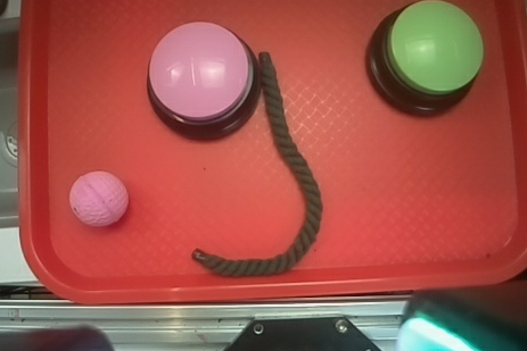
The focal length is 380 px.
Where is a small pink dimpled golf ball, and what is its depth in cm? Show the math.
Position in the image: (98, 198)
Opposite edges: (70, 199), (129, 199)
Size in the image = 129 - 70 = 59 px
True size ≈ 4.2 cm
Depth = focal length * true size / size in the image = 380 * 4.2 / 59 = 27.1 cm
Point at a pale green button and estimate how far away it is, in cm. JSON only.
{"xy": [433, 51], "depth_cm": 27.6}
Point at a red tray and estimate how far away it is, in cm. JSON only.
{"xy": [433, 198], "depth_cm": 30.1}
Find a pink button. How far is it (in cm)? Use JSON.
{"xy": [203, 74], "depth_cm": 27.1}
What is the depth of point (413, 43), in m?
0.277
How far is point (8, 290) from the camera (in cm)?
30.3
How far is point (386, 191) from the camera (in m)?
0.300
